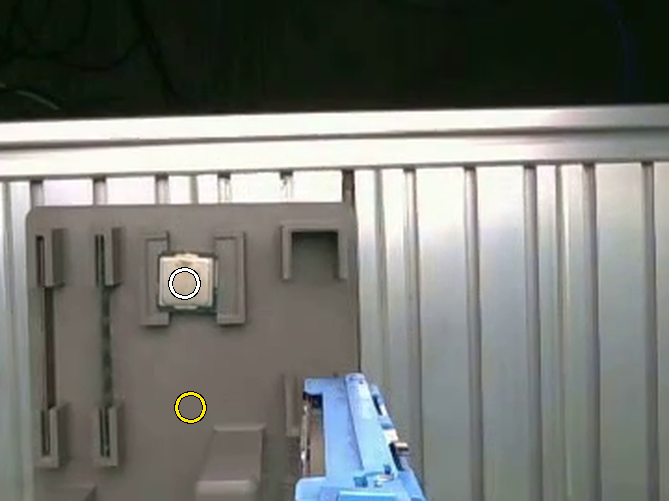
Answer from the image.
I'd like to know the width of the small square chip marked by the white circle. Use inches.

Best guess: 1.4 inches.

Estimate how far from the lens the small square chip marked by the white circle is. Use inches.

17.9 inches, roughly.

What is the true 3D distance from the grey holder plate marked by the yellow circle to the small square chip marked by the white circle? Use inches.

Close to 3.2 inches.

